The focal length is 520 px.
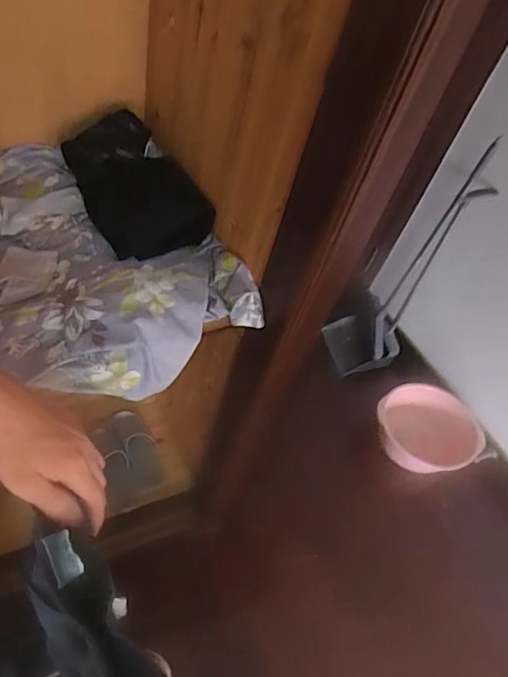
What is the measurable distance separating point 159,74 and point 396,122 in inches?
25.96

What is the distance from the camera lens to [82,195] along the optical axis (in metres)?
1.001

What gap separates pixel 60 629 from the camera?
51.7 cm

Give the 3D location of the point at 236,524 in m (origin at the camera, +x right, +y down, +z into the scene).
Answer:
(-0.062, 0.542, 1.452)

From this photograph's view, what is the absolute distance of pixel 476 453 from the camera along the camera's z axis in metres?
1.741

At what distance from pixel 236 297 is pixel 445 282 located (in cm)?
118.9

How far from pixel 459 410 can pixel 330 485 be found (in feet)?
1.537

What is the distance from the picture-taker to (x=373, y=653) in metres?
1.437

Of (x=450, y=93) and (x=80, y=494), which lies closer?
(x=80, y=494)

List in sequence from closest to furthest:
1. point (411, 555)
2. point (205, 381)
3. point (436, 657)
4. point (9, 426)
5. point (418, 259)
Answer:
1. point (9, 426)
2. point (205, 381)
3. point (436, 657)
4. point (411, 555)
5. point (418, 259)

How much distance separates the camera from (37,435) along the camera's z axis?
373mm

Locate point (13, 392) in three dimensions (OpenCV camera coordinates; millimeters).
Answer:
(-187, 42, 368)

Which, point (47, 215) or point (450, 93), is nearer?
point (47, 215)

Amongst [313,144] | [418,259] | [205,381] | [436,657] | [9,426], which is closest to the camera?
[9,426]

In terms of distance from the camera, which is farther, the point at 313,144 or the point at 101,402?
the point at 101,402

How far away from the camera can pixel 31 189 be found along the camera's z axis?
999 mm

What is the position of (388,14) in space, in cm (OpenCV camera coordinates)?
(14.2, -37.3, 70.8)

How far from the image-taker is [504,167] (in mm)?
1612

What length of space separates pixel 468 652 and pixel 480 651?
3.3 centimetres

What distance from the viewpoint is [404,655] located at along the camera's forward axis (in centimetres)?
146.2

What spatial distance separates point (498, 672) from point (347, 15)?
1.583m

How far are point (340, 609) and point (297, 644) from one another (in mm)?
158

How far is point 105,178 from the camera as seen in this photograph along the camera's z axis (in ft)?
3.168
